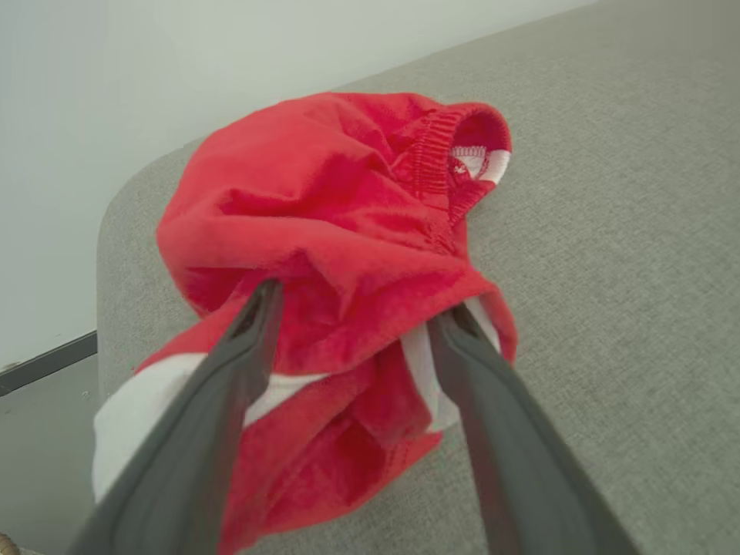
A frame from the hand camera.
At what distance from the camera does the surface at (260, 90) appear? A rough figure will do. 0.42 m
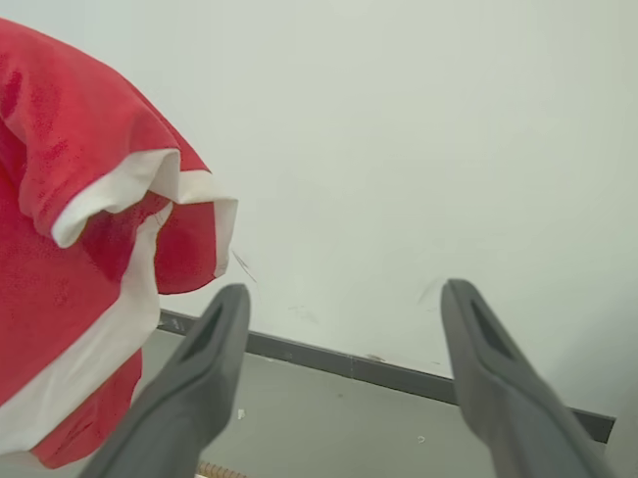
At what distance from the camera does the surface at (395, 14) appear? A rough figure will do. 0.43 m
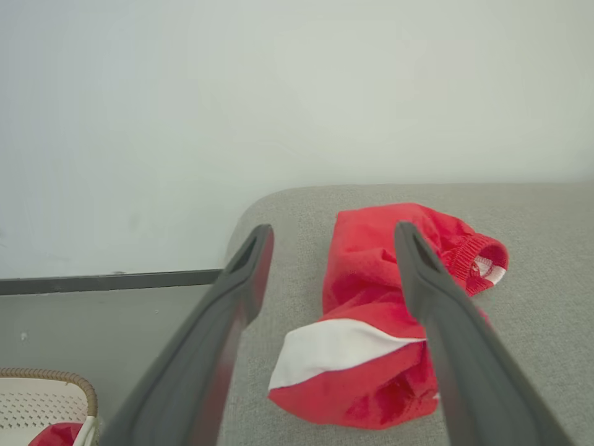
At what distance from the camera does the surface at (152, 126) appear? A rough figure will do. 0.51 m
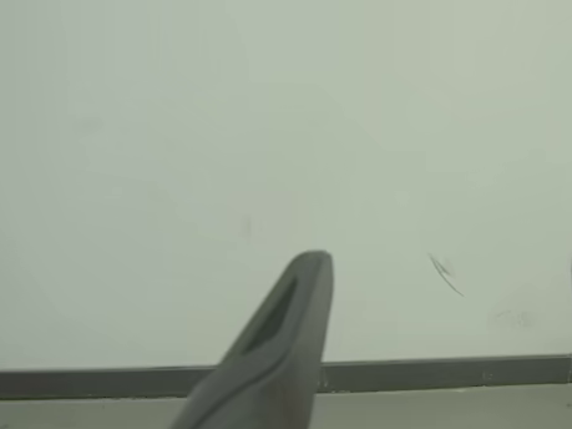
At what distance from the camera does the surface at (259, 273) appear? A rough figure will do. 0.68 m
